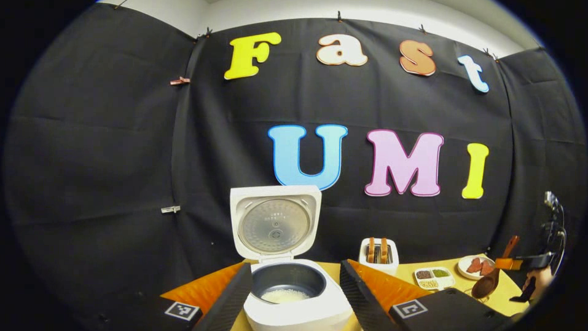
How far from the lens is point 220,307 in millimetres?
73

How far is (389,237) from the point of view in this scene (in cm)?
73.5

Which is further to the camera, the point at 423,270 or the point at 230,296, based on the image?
the point at 423,270

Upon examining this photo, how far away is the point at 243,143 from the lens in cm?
85.4

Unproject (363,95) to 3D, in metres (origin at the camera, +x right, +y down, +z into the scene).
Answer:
(0.300, -0.345, 0.767)

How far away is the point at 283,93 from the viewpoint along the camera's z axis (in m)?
0.821

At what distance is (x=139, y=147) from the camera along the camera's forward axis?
2.192 feet

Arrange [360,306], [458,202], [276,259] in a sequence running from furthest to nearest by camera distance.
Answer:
[458,202] → [276,259] → [360,306]

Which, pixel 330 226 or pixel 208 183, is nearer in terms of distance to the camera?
pixel 330 226

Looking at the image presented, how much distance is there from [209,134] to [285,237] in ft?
2.113

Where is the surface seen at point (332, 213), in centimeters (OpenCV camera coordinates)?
(15.8, 22.5, 77.9)

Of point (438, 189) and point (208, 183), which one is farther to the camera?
point (208, 183)

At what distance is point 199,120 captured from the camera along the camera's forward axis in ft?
2.876

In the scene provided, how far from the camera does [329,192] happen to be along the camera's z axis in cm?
78.4

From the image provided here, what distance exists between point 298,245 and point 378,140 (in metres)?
0.558

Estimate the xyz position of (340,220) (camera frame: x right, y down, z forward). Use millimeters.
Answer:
(193, 259, 773)

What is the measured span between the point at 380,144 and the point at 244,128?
1.954 feet

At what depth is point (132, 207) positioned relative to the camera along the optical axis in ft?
2.043

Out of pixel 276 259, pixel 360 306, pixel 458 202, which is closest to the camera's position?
pixel 360 306

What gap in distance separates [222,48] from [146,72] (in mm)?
445

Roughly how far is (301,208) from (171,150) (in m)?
0.752

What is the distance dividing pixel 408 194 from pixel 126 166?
120.4cm

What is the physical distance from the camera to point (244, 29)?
0.849 meters
